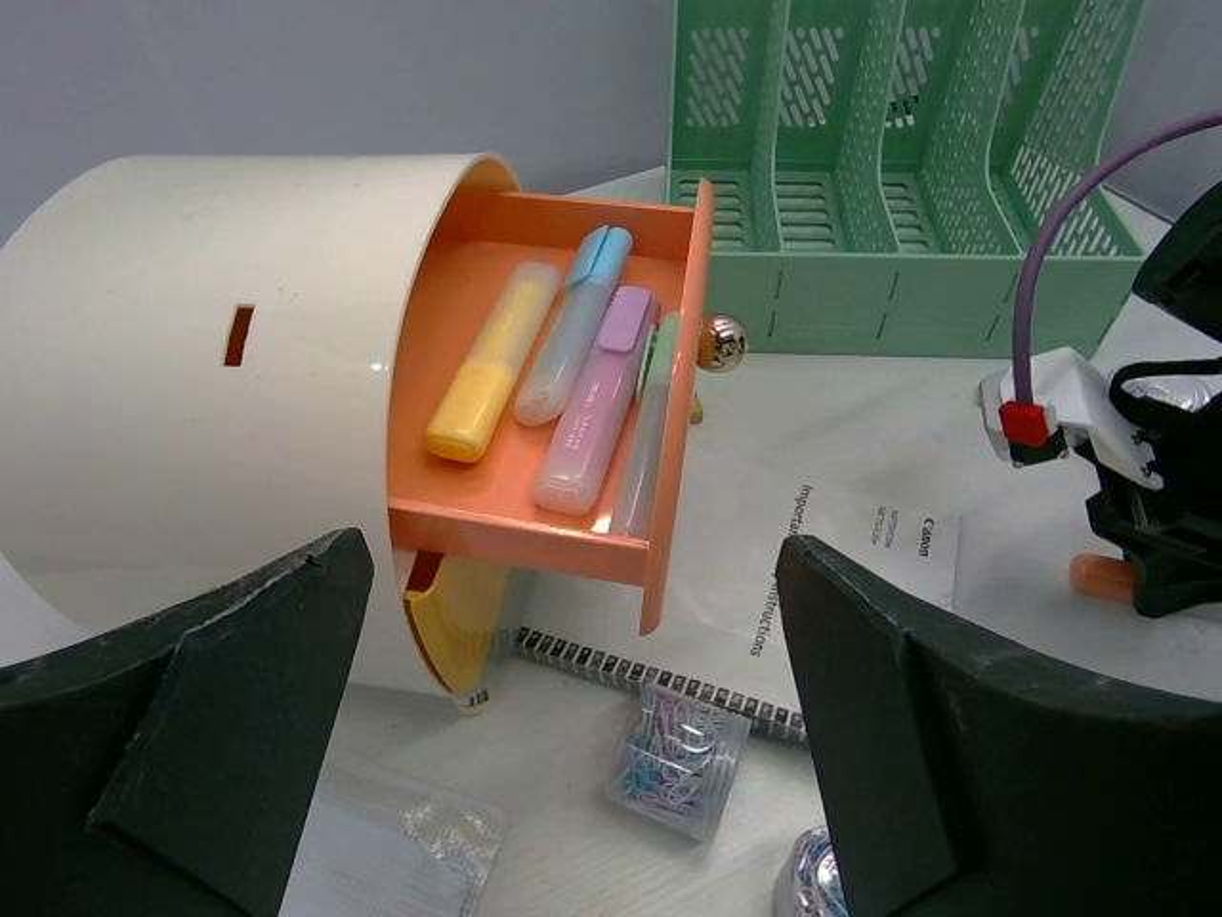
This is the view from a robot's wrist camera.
The real-world width of the pink highlighter at x=566, y=486 is close to 22mm.
The z-distance from the camera to the yellow highlighter at x=461, y=430 is 274mm.
The pink highlighter at x=566, y=486 has a depth from the camera of 264mm.
